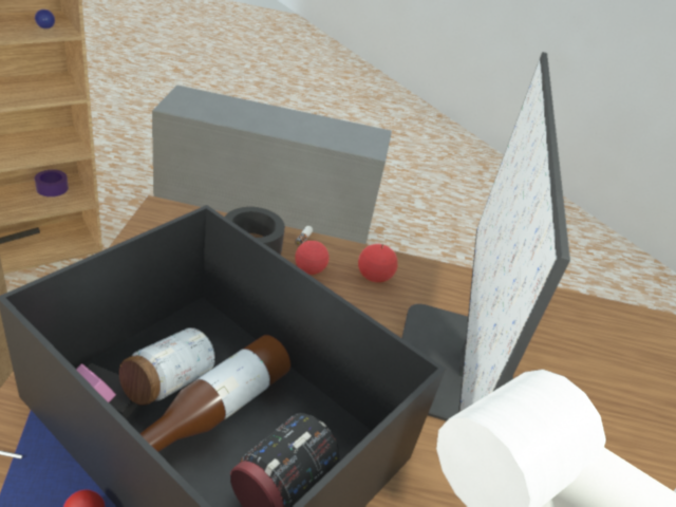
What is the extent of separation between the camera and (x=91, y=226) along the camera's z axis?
7.816 ft

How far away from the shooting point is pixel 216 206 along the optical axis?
8.127 feet

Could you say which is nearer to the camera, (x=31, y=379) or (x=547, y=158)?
(x=547, y=158)

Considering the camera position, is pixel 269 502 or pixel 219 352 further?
pixel 219 352

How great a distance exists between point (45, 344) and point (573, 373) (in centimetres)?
74.7

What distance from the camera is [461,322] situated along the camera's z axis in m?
1.014

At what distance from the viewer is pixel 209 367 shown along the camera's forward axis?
818 millimetres

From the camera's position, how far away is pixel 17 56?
2.002 m

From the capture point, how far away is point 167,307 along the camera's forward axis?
3.003 ft

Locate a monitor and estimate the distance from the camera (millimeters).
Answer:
[504,265], 742 millimeters

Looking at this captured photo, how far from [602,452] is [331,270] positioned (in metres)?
0.690

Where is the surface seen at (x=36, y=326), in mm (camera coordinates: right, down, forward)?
(-357, 87, 735)

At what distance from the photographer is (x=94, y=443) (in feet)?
2.138

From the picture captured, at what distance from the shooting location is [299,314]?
0.829 metres

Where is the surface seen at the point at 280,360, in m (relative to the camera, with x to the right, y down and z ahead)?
(-0.076, 0.141, 0.828)

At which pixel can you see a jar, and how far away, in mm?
[166, 367], 753 mm

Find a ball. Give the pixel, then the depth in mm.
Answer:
(312, 257), 1025 mm

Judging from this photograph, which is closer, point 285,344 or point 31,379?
point 31,379

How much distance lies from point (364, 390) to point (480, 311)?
0.592 feet

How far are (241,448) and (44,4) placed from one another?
1762 mm
